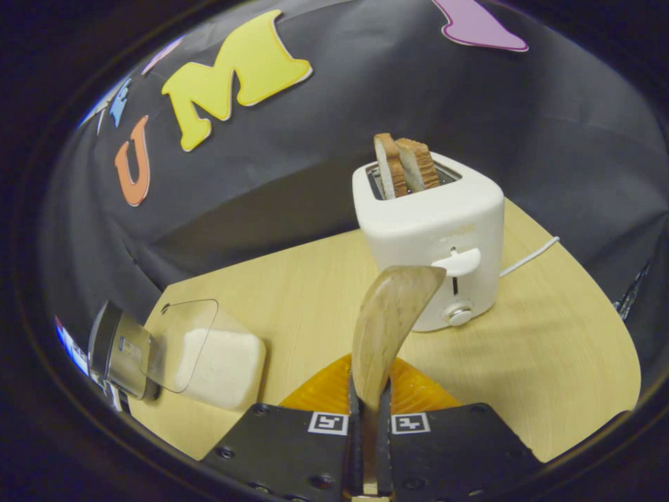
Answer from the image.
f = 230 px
Which has more distance from the camera: the white toaster at pixel (433, 233) or the spot at (177, 314)? Format: JSON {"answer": "spot at (177, 314)"}
From this vantage point, how far off is the wooden table at pixel (551, 348)? [meters] Format: JSON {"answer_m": 0.128}
From the camera, how far is the spot at (454, 185)? [meters] Format: JSON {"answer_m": 0.159}
Of the spot at (442, 406) and the spot at (512, 418), which sits deeper in the scene? Format: JSON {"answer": "spot at (512, 418)"}
i need the depth for the spot at (280, 305)
[meters] Format: JSON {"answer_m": 0.368}
How far does the camera sit from the spot at (270, 235)? [meters] Format: JSON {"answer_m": 0.518}
